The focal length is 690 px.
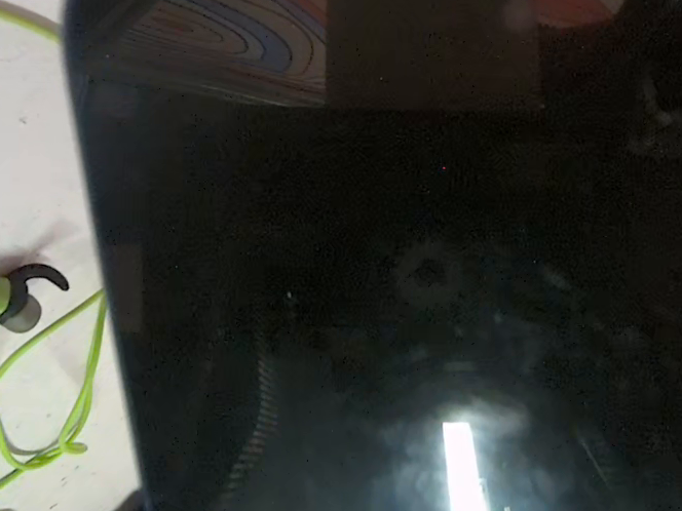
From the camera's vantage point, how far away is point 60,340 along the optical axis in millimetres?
293

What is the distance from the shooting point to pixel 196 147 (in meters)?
0.071

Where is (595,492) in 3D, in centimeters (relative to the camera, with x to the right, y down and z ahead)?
(3.1, 2.6, 8.5)

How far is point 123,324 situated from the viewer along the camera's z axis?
0.082 m

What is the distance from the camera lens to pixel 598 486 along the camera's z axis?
8.5cm

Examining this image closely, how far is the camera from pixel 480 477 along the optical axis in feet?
0.285

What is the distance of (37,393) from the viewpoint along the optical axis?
30.7 cm

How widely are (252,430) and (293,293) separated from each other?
0.061 feet

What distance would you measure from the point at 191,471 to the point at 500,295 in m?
0.044

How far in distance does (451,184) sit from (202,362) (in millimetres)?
35

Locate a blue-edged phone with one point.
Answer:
(431,280)

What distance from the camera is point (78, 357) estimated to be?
1.016 feet

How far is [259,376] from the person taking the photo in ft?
0.276

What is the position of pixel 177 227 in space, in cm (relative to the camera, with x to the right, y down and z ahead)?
(-1.7, -0.3, 7.6)
